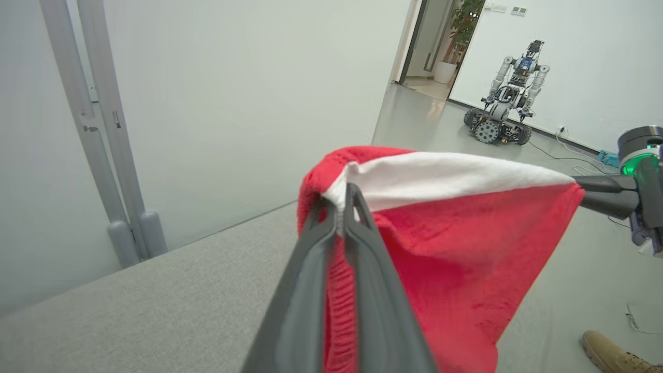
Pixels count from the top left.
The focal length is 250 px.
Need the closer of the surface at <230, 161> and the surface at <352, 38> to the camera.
The surface at <230, 161> is closest.
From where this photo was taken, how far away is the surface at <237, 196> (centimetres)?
Its depth is about 81.3 cm.
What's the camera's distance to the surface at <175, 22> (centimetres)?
I'd estimate 49.0 cm.
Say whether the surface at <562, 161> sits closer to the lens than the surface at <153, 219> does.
No
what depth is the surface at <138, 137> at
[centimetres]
Maybe 53.8 cm.
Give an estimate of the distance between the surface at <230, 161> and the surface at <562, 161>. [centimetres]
327.8 cm or so.
